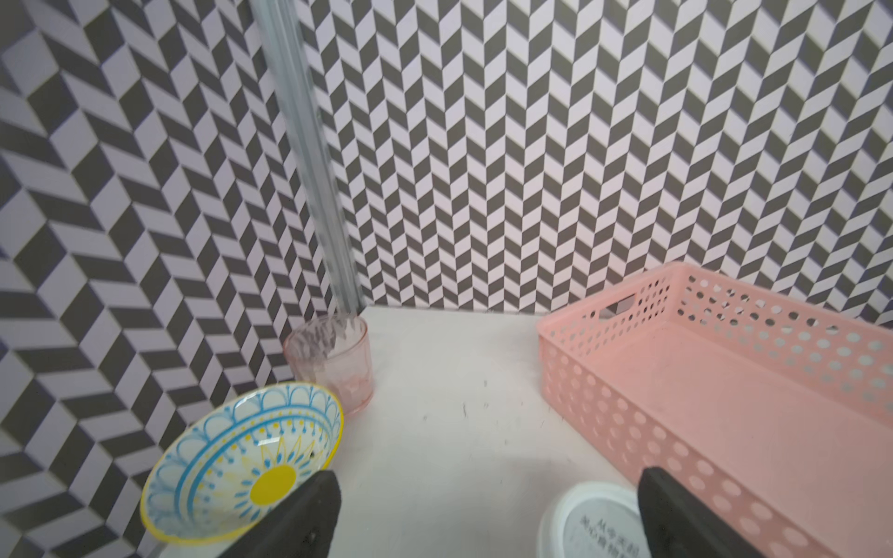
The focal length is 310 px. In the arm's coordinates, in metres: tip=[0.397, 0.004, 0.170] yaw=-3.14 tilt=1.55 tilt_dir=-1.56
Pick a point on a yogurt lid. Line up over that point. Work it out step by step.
Yogurt lid: pixel (593, 523)
Going straight down, the gripper lands: below the image
Offset right in the image ≈ 0.061 m
Offset up in the image ≈ 0.028 m
Image right, in the arm's axes = (cos(yaw), sin(yaw)) = (cos(-3.14), sin(-3.14)) = (-1.000, -0.002)
Image up, in the arm's axes = (-sin(yaw), cos(yaw)) = (0.002, -1.000)
Move = offset right × image right + offset up × image up = 0.061 × (-1.000, -0.002) + 0.028 × (0.002, -1.000) = (-0.061, -0.028) m
New position = tip + move = (0.397, 0.004) + (-0.061, -0.028) = (0.336, -0.024) m
Distance to move = √((-0.061)² + (-0.028)²) = 0.067 m
Lined up to begin with (within 0.02 m)? 0.067 ≥ 0.02, so no
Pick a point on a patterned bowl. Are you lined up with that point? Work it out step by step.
Patterned bowl: pixel (242, 459)
Going straight down, the gripper lands: below the image
Offset right in the image ≈ -0.185 m
Offset up in the image ≈ 0.100 m
Image right, in the arm's axes = (cos(yaw), sin(yaw)) = (cos(-3.14), sin(-3.14)) = (-1.000, -0.002)
Image up, in the arm's axes = (-sin(yaw), cos(yaw)) = (0.002, -1.000)
Move = offset right × image right + offset up × image up = -0.185 × (-1.000, -0.002) + 0.100 × (0.002, -1.000) = (0.185, -0.100) m
New position = tip + move = (0.397, 0.004) + (0.185, -0.100) = (0.582, -0.096) m
Distance to move = √(0.185² + (-0.100)²) = 0.210 m
Lined up (within 0.02 m)? 0.210 ≥ 0.02, so no
